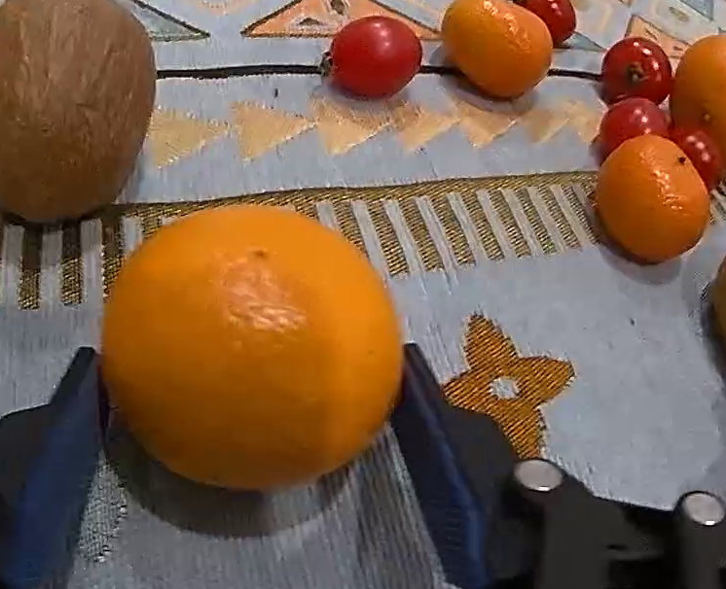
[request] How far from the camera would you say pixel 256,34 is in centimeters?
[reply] Relative to the camera, pixel 256,34 sits at a depth of 20.7 cm.
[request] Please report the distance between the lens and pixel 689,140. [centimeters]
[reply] The estimated depth of pixel 689,140 from the camera is 20.6 cm.
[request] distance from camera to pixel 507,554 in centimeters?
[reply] The depth of pixel 507,554 is 7.4 cm.
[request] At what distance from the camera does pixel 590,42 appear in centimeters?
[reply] Pixel 590,42 sits 27.4 cm from the camera.
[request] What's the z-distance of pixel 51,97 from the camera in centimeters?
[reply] By my estimate, pixel 51,97 is 10.9 cm from the camera.
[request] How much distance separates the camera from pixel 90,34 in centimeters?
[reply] Pixel 90,34 lies at roughly 11.6 cm from the camera.
